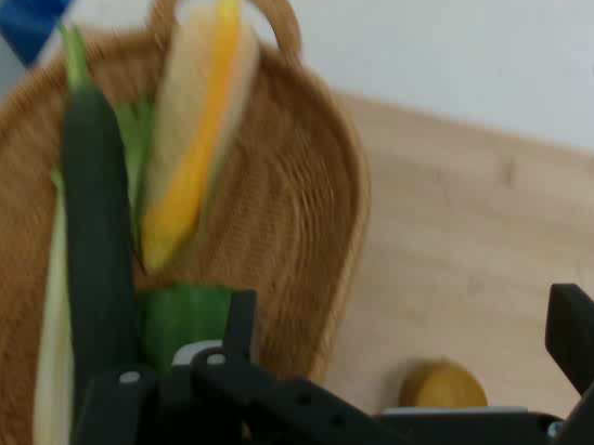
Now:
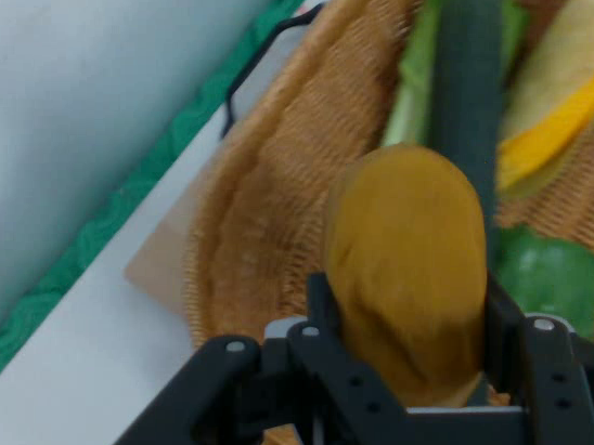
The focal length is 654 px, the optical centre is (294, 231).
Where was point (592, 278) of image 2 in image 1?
[221, 309]
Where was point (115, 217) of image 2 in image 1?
out of view
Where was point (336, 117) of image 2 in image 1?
[11, 229]
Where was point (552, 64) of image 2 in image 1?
[160, 141]
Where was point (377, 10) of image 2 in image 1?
[22, 130]
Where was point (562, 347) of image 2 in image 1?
on the gripper
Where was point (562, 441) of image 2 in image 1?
on the gripper
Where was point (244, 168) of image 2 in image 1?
out of view
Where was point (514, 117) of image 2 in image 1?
[150, 191]
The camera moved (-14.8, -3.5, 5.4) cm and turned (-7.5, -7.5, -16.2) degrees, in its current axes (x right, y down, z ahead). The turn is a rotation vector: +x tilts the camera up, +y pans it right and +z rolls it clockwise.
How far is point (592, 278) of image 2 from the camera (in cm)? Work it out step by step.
In image 1: (221, 309)
Lens distortion: small
Corrected for the turn = (221, 309) rotated by (7.5, 7.5, 16.2) degrees = (299, 213)
Parallax in x = 299 - 592 = -293 px
Pixels from centre = 299 - 294 = 5 px
Depth = (focal length · move right - pixels from centre · move ahead) / parallax = (654 · (-14.8) - 5 · 5.4) / (-293) = (-9679.2 - 27) / (-293) = -9706.2 / (-293) = 33.1 cm
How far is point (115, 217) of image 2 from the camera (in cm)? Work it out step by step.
In image 1: out of view, so can't triangulate
Depth ≈ 88.3 cm
